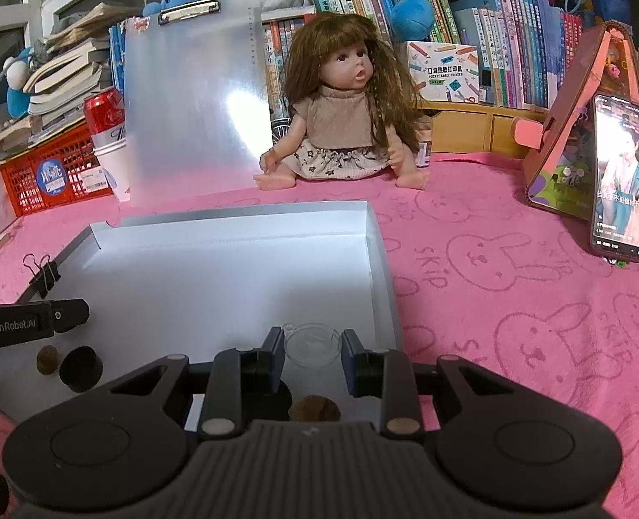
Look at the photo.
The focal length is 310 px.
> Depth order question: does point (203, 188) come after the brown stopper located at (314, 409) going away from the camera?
Yes
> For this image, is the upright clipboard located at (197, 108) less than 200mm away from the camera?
No
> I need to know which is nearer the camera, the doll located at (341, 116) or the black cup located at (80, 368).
The black cup
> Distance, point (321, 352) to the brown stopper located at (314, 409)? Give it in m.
About 0.048m
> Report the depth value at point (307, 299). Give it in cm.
About 21.6cm
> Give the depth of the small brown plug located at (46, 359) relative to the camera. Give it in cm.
About 15.7cm
